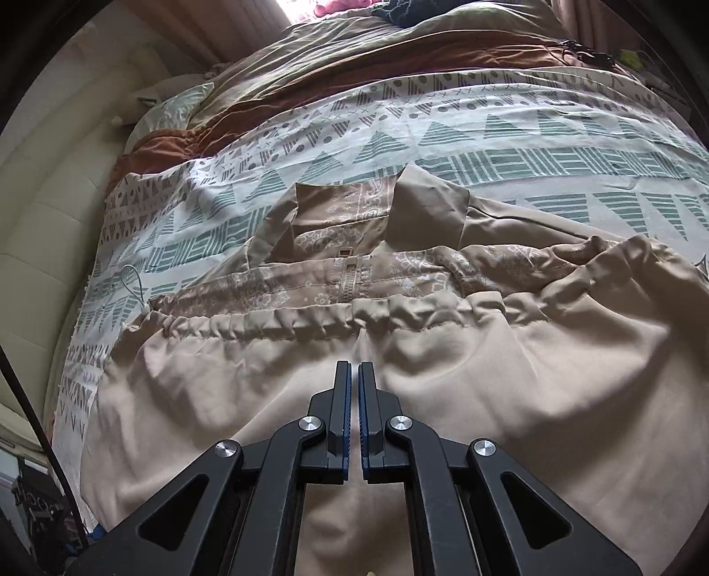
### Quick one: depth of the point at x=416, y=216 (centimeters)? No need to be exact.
about 21 cm

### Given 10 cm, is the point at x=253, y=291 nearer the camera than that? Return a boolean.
false

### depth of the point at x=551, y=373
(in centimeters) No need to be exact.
about 11 cm

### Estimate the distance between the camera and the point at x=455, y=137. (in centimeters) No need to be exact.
about 28 cm

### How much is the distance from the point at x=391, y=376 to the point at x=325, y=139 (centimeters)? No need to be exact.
about 37 cm

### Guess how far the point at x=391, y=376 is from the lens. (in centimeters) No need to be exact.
about 15 cm

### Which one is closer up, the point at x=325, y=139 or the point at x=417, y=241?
the point at x=417, y=241

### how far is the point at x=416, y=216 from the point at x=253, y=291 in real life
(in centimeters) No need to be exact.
about 15 cm

